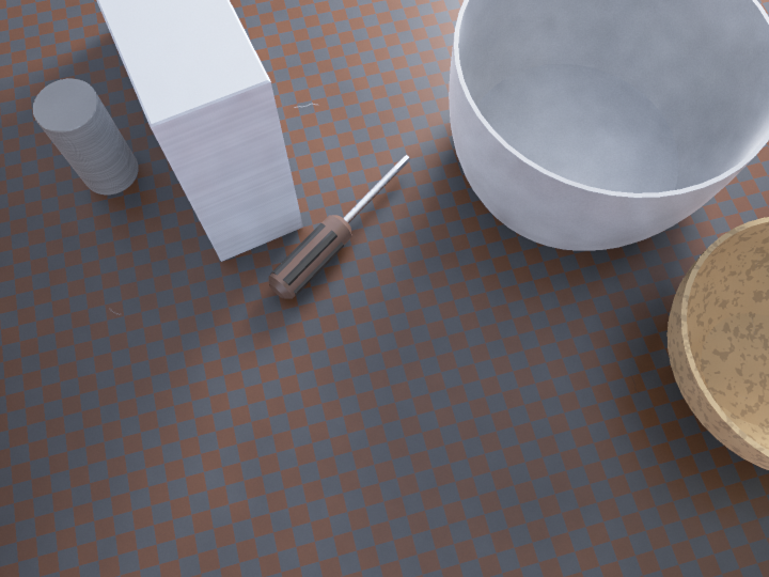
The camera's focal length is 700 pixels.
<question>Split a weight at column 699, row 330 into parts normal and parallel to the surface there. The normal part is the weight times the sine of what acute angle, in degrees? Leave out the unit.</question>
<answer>54</answer>
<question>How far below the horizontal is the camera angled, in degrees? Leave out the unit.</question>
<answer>69</answer>
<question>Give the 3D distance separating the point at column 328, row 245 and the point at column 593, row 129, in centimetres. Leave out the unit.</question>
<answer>17</answer>
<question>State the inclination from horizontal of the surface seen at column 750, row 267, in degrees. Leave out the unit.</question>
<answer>54</answer>
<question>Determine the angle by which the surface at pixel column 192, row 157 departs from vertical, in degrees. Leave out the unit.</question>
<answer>0</answer>
